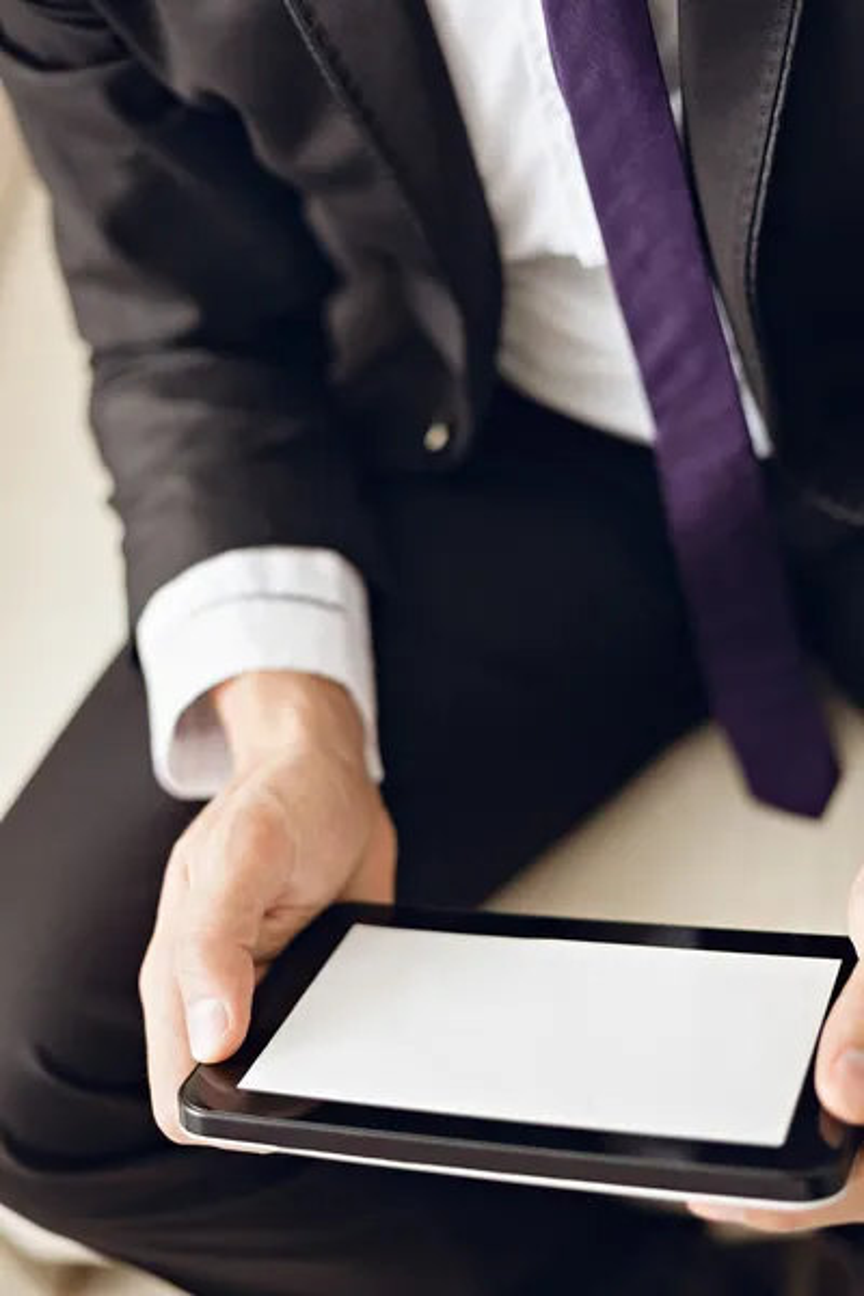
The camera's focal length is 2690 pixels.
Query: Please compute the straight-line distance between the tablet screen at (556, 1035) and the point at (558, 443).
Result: 311 mm
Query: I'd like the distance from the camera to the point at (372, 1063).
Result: 793 mm
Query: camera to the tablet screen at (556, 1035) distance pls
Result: 791 mm
